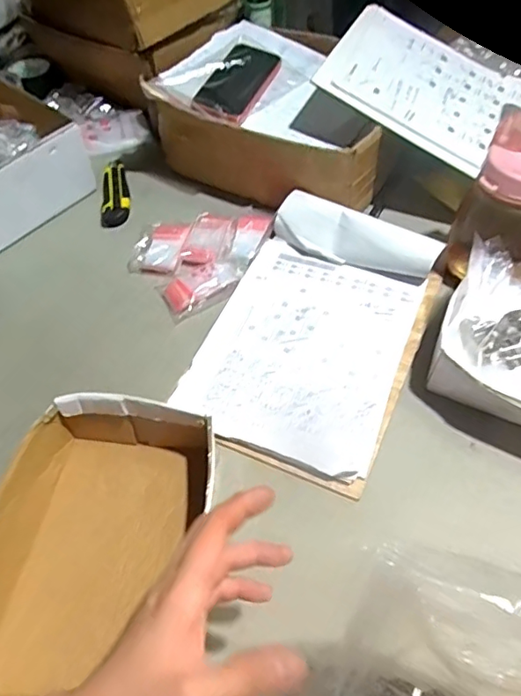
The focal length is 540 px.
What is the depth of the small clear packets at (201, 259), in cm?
69.4
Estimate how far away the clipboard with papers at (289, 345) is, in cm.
59.2
